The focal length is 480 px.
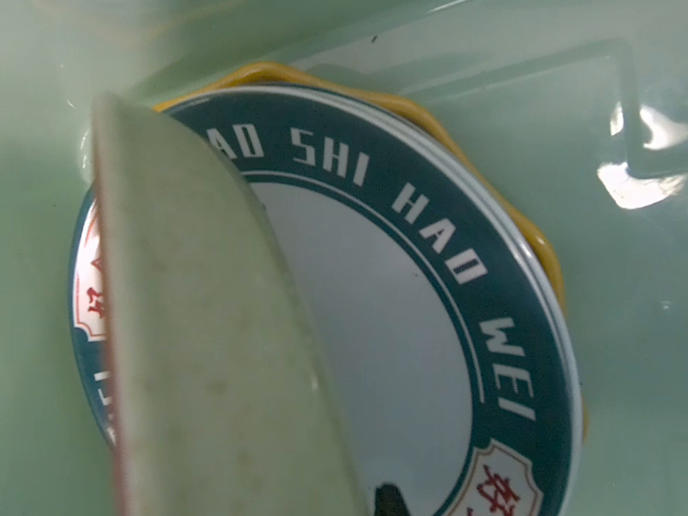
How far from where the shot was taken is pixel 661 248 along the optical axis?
145 mm

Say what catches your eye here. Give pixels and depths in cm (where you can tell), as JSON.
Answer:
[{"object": "yellow scalloped plate", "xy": [546, 248]}, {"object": "white dark-rimmed plate", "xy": [378, 308], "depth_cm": 13.8}]

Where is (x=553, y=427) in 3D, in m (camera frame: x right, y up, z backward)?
(0.052, -0.039, -0.124)

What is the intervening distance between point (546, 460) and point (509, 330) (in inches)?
1.35

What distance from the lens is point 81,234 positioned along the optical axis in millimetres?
162

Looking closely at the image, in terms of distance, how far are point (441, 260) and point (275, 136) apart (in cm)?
5.3

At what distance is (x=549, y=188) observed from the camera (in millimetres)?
150

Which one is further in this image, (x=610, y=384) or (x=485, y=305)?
(x=610, y=384)

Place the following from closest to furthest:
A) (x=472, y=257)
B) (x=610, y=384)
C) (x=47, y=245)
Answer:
(x=472, y=257) < (x=610, y=384) < (x=47, y=245)

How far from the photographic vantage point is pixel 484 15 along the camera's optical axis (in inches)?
5.53

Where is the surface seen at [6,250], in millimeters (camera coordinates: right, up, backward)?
(-128, 3, -172)

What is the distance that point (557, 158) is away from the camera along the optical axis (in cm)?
14.7

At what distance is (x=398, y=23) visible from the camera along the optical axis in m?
0.147

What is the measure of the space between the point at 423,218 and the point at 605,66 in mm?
67

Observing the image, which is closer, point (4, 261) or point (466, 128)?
point (466, 128)

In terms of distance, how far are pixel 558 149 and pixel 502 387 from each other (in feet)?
0.221

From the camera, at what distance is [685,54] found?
0.426 feet

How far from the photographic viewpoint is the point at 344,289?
5.52 inches
